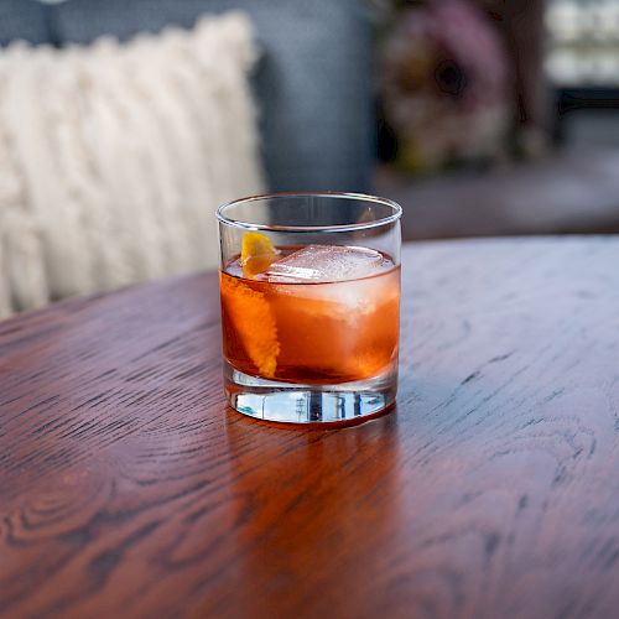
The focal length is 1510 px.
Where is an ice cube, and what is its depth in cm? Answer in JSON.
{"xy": [326, 265], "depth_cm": 66.4}
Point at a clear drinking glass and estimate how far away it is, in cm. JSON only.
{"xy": [311, 306], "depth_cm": 65.3}
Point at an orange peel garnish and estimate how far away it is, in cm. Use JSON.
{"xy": [253, 323], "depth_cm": 66.4}
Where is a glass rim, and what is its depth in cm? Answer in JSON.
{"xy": [311, 228], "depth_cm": 64.0}
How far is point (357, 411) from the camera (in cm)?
66.6
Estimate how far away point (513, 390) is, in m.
0.706
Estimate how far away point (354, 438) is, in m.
0.650
